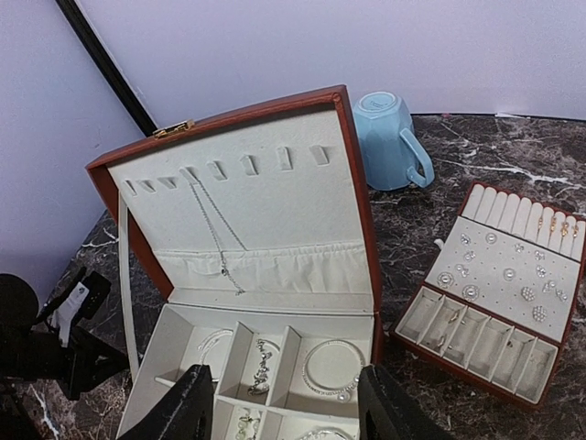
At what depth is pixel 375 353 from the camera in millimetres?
221

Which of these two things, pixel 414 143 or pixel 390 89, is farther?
pixel 390 89

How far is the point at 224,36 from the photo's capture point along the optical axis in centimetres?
52.2

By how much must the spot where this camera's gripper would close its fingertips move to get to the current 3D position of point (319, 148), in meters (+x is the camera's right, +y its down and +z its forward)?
(0.021, -0.095, 0.094)

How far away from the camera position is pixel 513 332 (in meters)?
0.212

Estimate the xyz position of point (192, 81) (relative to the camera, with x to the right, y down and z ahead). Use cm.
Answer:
(-20.6, -31.2, 63.6)

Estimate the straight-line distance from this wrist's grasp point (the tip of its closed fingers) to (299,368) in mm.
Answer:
210

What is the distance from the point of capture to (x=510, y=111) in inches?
16.72

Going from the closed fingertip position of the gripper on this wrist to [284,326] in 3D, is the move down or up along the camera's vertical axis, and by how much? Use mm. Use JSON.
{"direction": "down", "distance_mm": 50}

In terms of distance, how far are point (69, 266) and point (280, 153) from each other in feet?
2.042

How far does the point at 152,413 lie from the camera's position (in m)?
0.063

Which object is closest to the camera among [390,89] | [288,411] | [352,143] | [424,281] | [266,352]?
[352,143]

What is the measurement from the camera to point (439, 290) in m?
0.264

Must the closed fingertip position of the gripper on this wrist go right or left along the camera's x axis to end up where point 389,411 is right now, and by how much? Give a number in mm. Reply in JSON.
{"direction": "right", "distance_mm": 26}

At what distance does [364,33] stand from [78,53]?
26.43 inches

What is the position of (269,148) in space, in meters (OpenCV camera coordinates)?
(-0.010, -0.048, 0.202)

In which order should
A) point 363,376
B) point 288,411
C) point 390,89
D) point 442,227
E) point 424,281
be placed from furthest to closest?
point 390,89 > point 442,227 > point 424,281 > point 288,411 > point 363,376

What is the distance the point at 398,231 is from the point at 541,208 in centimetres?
17.5

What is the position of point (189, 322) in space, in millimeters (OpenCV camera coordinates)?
(-115, 122, 352)

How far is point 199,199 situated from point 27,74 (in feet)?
2.090

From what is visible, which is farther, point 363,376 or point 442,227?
point 442,227

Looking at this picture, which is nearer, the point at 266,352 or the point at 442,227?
the point at 266,352

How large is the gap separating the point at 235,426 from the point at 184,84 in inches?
26.44

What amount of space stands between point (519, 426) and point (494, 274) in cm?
14.4

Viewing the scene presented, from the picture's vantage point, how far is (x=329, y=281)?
0.258 m

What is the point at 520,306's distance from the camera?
21.9cm

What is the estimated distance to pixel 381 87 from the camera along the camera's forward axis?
0.502 m
